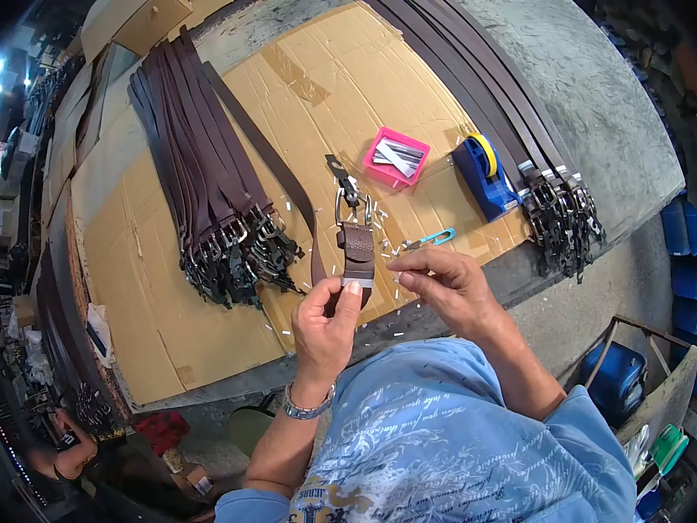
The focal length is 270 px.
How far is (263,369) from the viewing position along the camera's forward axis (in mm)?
588

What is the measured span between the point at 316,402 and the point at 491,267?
0.406m

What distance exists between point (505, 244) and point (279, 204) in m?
0.470

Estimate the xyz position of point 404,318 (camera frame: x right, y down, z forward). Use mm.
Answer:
(111, 113, 520)

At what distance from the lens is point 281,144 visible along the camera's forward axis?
542 millimetres

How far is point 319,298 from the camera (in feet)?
0.900

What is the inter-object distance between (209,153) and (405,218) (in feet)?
1.584

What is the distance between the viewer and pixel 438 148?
0.480 metres

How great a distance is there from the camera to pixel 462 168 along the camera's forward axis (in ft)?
1.525

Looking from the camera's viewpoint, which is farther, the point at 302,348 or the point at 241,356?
the point at 241,356

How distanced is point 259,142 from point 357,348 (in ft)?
1.662

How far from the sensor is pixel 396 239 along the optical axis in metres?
0.507

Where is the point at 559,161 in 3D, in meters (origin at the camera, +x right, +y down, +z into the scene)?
(0.457, -0.220, 0.417)

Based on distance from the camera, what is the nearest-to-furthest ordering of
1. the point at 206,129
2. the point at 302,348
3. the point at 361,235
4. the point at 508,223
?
1. the point at 302,348
2. the point at 361,235
3. the point at 508,223
4. the point at 206,129

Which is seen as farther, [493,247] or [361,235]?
[493,247]

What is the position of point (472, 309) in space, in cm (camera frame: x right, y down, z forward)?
(11.7, 4.5, 23.1)

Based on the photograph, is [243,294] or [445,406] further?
[243,294]

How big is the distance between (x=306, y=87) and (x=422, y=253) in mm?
508

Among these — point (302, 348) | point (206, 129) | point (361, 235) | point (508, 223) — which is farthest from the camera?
point (206, 129)

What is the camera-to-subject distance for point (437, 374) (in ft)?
1.119

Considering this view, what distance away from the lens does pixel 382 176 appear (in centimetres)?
50.1

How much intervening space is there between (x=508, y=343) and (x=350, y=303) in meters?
0.170

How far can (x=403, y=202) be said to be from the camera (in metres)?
0.499
